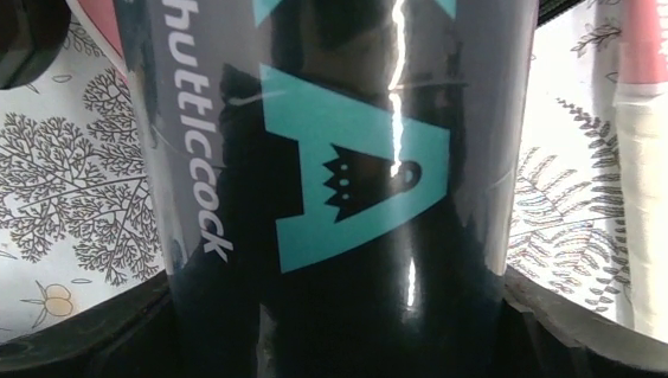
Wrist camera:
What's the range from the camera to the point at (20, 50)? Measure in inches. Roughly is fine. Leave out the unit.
5

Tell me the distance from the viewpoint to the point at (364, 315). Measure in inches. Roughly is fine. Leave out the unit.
3

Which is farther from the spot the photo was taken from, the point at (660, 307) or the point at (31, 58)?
point at (660, 307)

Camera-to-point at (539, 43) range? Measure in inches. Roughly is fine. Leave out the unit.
7

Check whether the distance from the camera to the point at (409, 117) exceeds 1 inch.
yes

